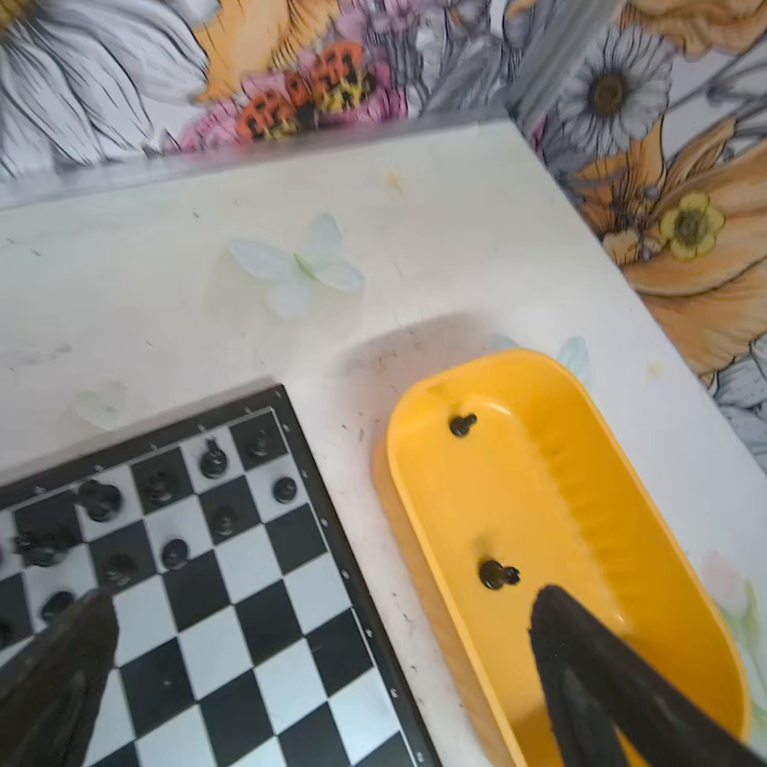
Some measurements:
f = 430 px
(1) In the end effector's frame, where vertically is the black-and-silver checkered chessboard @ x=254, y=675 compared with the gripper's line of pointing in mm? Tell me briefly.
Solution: Offset is 162 mm down.
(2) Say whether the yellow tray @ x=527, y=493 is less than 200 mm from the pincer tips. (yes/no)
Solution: No
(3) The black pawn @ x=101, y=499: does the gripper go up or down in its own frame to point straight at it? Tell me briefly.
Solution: Go down.
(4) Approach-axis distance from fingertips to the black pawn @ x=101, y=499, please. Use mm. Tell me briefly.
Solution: Still 131 mm.
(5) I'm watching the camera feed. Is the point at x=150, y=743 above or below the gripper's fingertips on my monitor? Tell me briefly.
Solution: The point at x=150, y=743 appears below the gripper's fingertips in the image.
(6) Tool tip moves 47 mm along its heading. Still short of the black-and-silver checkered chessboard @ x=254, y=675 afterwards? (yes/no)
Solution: Yes
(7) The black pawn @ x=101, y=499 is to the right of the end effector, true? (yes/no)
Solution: No
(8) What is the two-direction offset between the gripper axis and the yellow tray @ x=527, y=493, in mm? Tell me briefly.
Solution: Go 159 mm right and 144 mm down.
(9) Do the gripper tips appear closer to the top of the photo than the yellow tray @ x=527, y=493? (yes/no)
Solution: No.
